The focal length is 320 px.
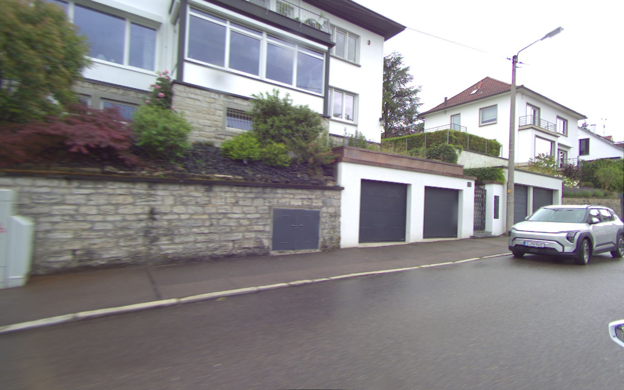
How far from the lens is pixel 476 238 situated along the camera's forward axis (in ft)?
41.8

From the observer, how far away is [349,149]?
1057 centimetres

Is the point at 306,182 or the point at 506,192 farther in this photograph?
the point at 506,192

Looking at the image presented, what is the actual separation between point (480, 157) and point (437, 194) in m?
8.36

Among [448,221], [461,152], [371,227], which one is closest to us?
[371,227]

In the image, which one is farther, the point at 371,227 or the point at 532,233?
the point at 371,227

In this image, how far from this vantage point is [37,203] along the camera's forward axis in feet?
19.9

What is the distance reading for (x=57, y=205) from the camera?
6.22m

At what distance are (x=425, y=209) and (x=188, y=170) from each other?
8.94m

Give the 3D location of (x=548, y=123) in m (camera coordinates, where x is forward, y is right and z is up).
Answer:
(31.20, 22.86, 6.96)

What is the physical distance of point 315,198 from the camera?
9.47 metres

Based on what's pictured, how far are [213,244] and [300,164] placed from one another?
362 centimetres

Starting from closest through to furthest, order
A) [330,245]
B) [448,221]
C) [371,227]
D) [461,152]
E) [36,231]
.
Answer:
1. [36,231]
2. [330,245]
3. [371,227]
4. [448,221]
5. [461,152]

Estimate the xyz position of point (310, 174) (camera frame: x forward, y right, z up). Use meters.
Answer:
(9.96, -0.12, 0.70)

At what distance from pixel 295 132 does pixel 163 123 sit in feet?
14.1

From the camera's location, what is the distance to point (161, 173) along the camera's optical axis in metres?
7.40

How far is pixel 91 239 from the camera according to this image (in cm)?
647

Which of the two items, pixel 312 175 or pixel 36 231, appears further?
pixel 312 175

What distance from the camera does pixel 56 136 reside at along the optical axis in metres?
6.43

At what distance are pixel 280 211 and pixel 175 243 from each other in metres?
2.76

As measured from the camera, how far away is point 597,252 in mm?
10062

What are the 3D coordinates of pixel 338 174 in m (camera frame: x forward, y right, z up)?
(10.05, 0.76, 0.71)

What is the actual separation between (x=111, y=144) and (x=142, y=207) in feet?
4.97
